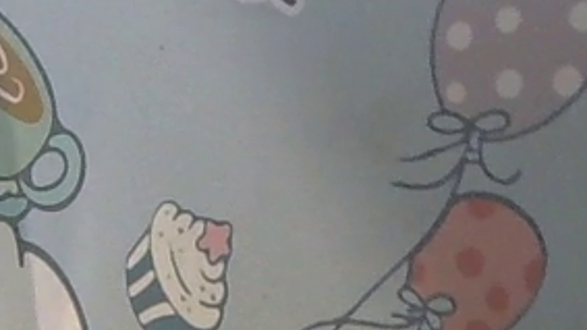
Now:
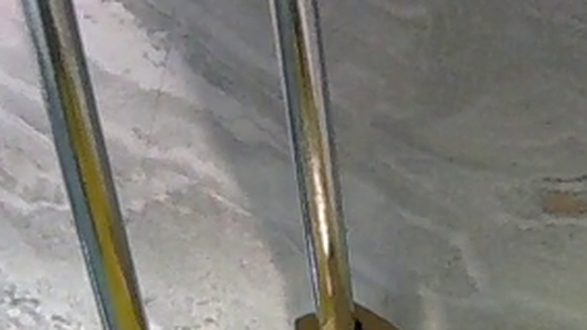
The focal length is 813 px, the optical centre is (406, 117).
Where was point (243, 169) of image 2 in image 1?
out of view
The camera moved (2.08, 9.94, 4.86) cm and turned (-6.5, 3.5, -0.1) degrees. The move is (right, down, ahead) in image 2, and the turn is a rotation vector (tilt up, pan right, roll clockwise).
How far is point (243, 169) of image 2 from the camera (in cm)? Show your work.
Same point in image 1: out of view, so can't triangulate
Estimated depth ≈ 11.1 cm
